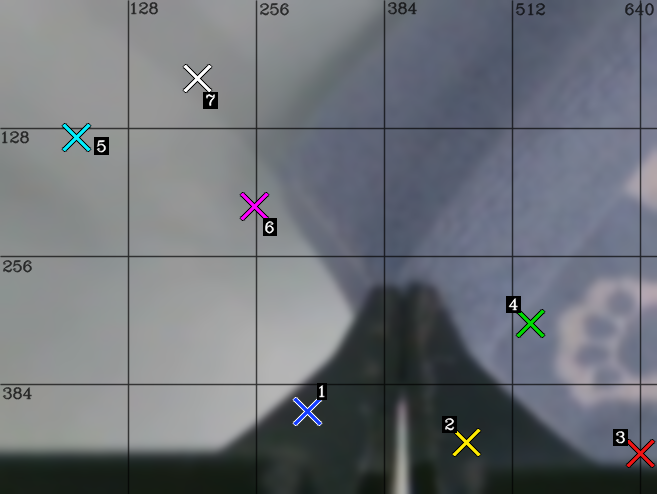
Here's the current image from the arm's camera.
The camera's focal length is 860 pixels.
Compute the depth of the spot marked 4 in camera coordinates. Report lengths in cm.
21.6
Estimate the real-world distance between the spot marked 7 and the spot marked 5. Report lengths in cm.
3.2
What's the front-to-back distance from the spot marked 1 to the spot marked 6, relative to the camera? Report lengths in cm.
12.4
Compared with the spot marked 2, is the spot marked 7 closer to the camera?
No.
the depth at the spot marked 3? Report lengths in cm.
23.0
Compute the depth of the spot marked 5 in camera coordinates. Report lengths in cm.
21.1
